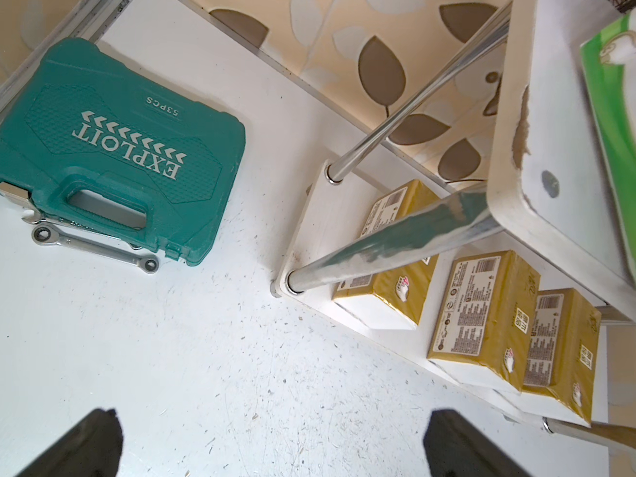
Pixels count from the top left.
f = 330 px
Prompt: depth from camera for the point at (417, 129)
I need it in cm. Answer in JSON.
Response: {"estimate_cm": 61.5}

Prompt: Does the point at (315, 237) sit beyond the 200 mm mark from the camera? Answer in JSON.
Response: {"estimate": true}

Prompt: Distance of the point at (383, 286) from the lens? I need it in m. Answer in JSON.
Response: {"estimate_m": 0.357}

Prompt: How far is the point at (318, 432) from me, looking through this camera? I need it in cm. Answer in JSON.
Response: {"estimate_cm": 43.4}

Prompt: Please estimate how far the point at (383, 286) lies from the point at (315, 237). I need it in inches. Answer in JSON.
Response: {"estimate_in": 4.5}

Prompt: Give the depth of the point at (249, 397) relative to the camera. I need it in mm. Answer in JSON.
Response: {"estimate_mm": 402}

